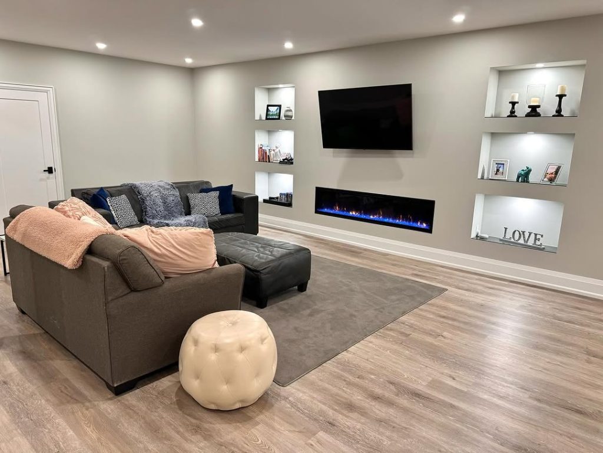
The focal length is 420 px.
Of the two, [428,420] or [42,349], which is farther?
[42,349]

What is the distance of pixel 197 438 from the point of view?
2.12 meters

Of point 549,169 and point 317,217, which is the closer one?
point 549,169

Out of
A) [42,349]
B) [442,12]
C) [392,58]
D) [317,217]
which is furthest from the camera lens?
[317,217]

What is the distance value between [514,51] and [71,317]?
4793 mm

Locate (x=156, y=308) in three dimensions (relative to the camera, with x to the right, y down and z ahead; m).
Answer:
(-0.85, 0.48, 2.47)

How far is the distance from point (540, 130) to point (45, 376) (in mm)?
4852

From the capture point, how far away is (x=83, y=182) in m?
6.72

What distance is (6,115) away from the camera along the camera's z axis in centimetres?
582

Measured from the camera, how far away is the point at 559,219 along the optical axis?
15.2ft

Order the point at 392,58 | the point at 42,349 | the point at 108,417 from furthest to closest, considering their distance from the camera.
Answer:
1. the point at 392,58
2. the point at 42,349
3. the point at 108,417

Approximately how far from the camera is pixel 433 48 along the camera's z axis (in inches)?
198

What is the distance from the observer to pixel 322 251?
18.6 feet

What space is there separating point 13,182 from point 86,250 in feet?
15.3

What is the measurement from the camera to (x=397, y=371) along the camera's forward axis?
2814 millimetres

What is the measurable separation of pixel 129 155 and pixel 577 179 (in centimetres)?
653

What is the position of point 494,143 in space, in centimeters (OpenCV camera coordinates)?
(228, -98, 496)

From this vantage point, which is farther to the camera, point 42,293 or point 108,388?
point 42,293

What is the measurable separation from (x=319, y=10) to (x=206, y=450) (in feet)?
12.5

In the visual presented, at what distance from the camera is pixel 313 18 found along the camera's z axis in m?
4.34

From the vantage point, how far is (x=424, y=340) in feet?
10.7

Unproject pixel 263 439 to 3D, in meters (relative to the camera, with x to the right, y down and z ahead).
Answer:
(-0.19, 1.08, 2.13)

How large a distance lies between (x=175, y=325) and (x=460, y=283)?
10.5 feet
